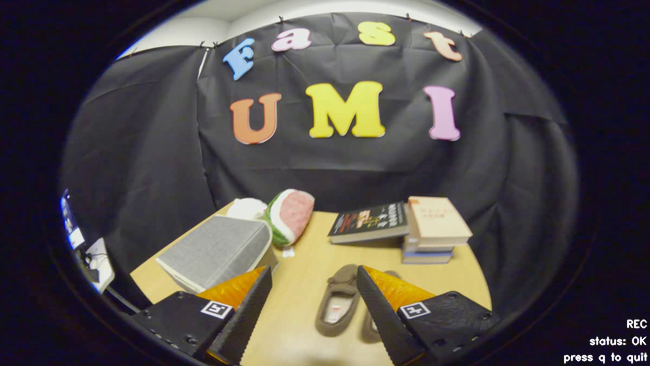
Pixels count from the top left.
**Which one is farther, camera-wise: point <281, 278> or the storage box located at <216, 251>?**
point <281, 278>

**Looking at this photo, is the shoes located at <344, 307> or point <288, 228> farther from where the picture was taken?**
point <288, 228>

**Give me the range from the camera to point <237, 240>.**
32.9cm

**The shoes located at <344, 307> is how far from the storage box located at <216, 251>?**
32.3cm

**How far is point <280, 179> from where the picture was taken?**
93.1cm

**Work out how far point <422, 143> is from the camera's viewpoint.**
70.1cm

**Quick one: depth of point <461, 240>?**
36.0cm

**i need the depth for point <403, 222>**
47.4cm

